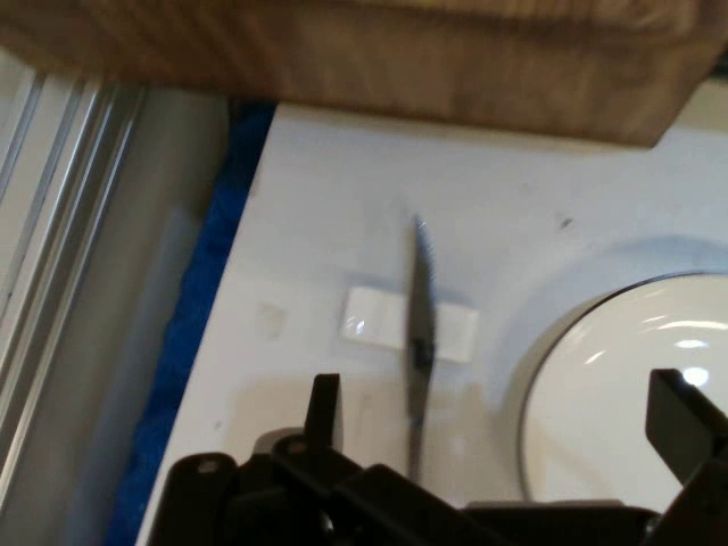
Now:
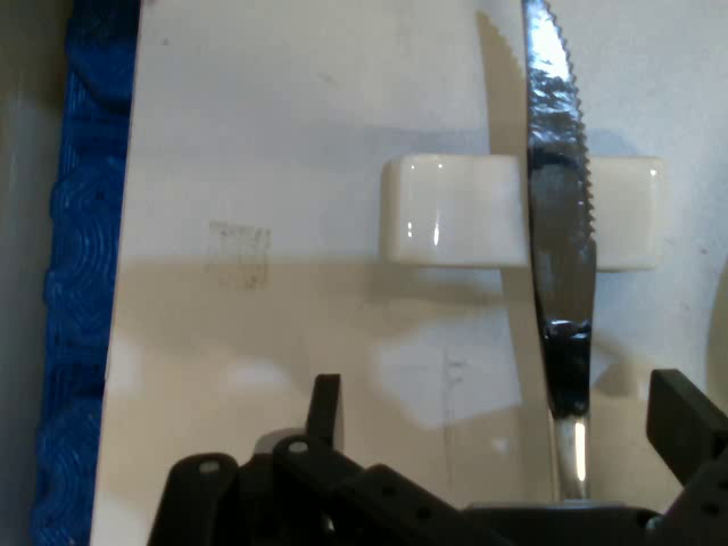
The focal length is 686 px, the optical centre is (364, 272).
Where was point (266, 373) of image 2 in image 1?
[270, 384]
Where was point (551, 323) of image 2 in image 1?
[406, 379]
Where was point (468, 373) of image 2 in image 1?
[370, 403]
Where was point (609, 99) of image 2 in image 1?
[463, 275]
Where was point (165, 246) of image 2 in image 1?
[235, 310]
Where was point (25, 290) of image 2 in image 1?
[152, 333]
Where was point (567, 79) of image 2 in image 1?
[433, 262]
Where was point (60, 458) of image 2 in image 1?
[147, 448]
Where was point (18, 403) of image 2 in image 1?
[130, 406]
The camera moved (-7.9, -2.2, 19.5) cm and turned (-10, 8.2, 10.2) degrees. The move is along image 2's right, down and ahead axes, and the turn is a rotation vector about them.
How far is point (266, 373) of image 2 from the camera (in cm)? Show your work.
Same point in image 1: (270, 384)
Lens distortion: small
With the camera's turn undone = (270, 384) rotated by (10, -8.2, -10.2) degrees = (181, 289)
Parallax in x = 181 - 266 = -85 px
Pixels from centre = 181 - 364 = -183 px
Depth = (focal length * move right - pixels from centre * move ahead) / parallax = (686 * (-7.9) - (-183) * 19.5) / (-85) = (-5419.4 - (-3568.5)) / (-85) = -1850.9 / (-85) = 21.8 cm
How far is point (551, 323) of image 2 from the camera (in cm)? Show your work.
Same point in image 1: (406, 379)
Lens distortion: small
With the camera's turn undone = (406, 379) rotated by (10, -8.2, -10.2) degrees = (316, 259)
Parallax in x = 316 - 551 = -235 px
Pixels from centre = 316 - 364 = -48 px
Depth = (focal length * move right - pixels from centre * move ahead) / parallax = (686 * (-7.9) - (-48) * 19.5) / (-235) = (-5419.4 - (-936)) / (-235) = -4483.4 / (-235) = 19.1 cm
